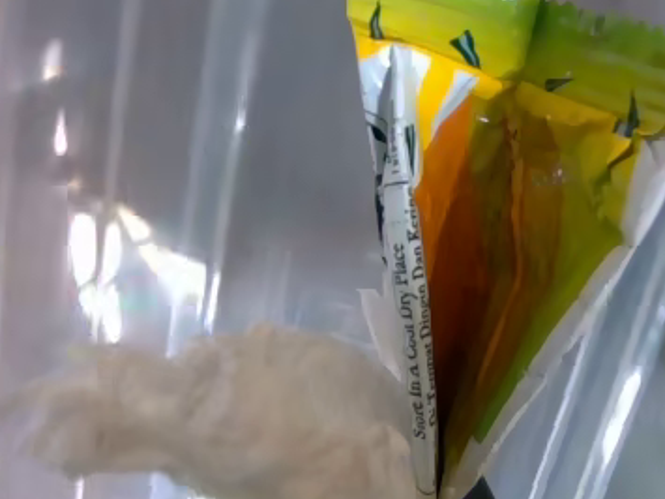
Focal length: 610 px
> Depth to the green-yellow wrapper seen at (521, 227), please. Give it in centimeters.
9
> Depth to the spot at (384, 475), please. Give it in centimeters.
8
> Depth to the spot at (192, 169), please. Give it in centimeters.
23
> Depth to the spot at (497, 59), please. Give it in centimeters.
8
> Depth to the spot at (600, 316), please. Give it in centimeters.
20
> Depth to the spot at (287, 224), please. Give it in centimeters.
22
